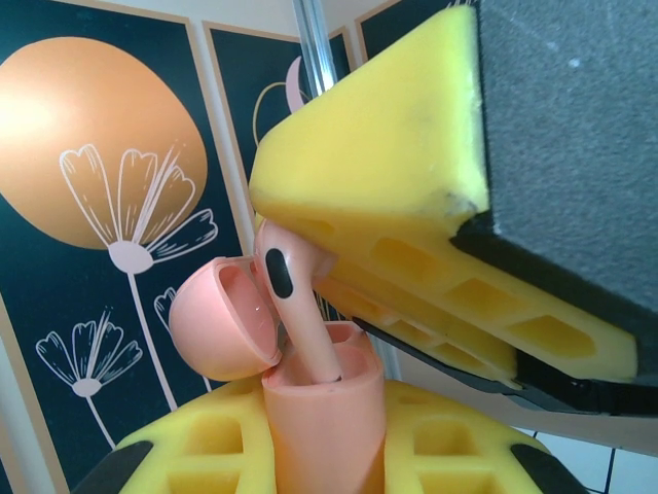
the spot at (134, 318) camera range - 51.5 centimeters
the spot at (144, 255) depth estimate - 53.1 centimeters
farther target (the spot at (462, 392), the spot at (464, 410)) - the spot at (462, 392)
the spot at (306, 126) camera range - 6.2 centimeters
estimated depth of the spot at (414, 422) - 7.0 centimeters
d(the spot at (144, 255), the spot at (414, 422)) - 52.7 centimeters
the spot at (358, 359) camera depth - 7.6 centimeters
